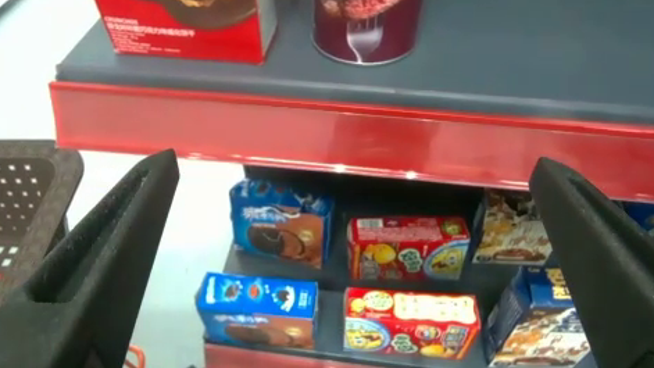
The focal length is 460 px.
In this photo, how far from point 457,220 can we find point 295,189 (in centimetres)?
21.5

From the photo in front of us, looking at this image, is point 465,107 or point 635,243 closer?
point 635,243

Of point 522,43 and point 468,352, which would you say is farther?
point 468,352

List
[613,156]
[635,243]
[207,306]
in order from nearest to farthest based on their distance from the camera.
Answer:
[635,243], [613,156], [207,306]

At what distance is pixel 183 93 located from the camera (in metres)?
0.260

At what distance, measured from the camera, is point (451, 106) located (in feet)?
0.832

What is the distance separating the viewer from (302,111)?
0.839ft

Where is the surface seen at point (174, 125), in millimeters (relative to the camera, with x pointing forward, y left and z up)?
(267, 90, 34)

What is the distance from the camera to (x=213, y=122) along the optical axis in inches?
10.41

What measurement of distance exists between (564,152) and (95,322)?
0.800 feet

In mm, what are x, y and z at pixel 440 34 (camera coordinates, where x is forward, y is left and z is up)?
(292, -72, 95)

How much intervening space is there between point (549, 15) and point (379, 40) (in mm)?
131

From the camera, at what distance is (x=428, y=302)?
0.516m

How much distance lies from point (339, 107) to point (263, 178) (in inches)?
15.04

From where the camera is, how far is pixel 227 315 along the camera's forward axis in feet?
1.690

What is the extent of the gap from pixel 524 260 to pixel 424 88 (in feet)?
1.495

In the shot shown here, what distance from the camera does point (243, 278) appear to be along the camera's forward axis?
0.527m

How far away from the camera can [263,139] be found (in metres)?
0.265

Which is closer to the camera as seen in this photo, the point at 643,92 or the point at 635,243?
the point at 635,243

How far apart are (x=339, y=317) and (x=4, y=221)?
0.384 m

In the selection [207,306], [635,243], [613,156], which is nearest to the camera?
[635,243]

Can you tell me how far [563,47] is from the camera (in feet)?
0.930

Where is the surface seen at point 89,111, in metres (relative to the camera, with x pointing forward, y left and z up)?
(0.270, 0.142, 0.043)
